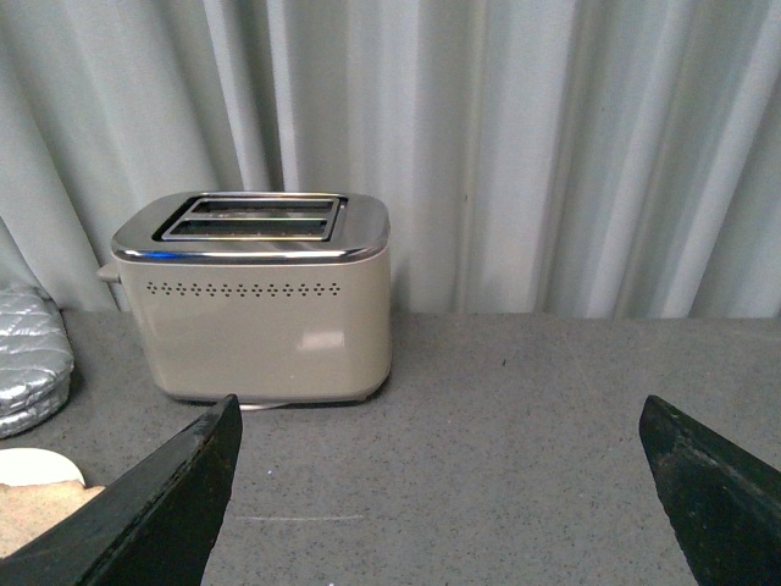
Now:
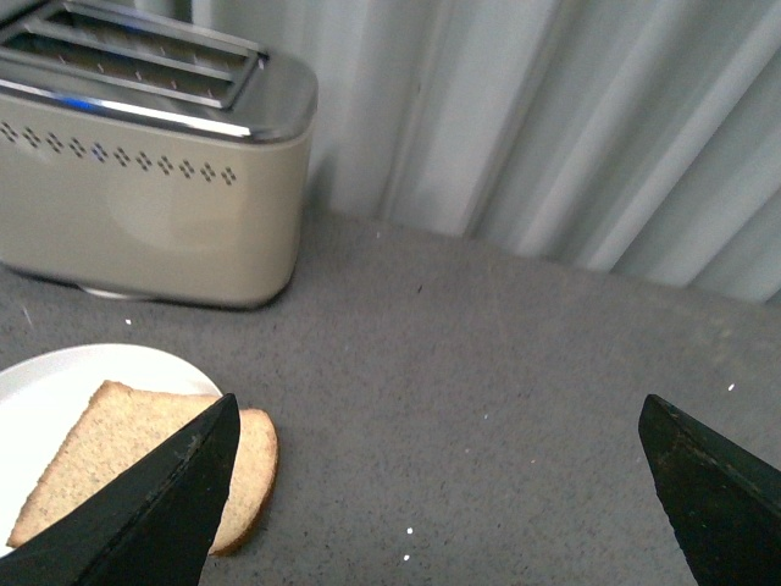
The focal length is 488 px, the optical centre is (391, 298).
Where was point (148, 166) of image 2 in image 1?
[275, 293]
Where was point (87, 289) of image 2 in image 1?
hidden
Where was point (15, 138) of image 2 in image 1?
[180, 292]
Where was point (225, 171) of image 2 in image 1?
[331, 285]
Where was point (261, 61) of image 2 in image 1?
[342, 203]
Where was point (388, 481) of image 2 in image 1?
[512, 530]
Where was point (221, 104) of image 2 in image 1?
[321, 237]
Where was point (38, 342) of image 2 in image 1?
hidden
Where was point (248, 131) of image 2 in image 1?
[343, 252]
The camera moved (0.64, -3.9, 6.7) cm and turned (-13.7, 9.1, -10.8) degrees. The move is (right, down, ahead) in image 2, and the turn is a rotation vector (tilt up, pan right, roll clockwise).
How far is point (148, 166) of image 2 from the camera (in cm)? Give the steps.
Same point in image 1: (275, 293)
Lens distortion: small
Without the rotation = (275, 293) rotated by (13.7, -9.1, 10.8) degrees = (198, 139)
Disparity in x = 198 - 148 = 50 px
Pixels from centre = 198 - 391 = -193 px
Depth = (focal length * move right - pixels from centre * move ahead) / disparity = (488 * 0.64 - (-193) * 6.7) / 50 = (312.32 - (-1293.1)) / 50 = 1605.42 / 50 = 32.1 cm
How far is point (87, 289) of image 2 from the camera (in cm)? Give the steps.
Same point in image 1: hidden, so can't triangulate
Depth ≈ 41.0 cm
